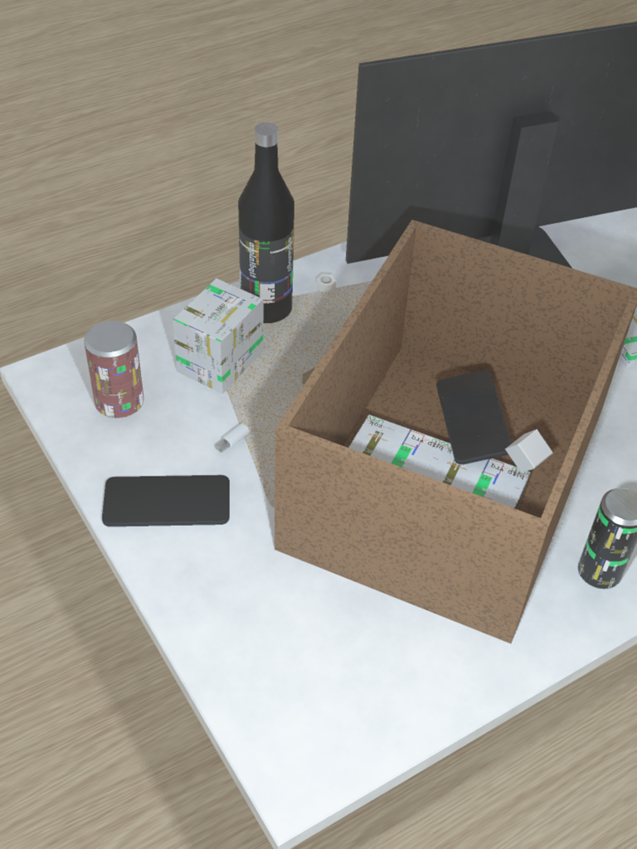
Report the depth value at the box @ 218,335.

about 1.44 meters

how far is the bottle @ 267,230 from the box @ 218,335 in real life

about 0.16 meters

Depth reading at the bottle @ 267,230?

about 1.48 meters

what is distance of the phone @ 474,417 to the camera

about 1.37 meters

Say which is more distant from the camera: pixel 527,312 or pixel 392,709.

pixel 527,312

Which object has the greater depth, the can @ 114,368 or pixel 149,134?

pixel 149,134

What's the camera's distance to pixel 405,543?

about 1.22 meters

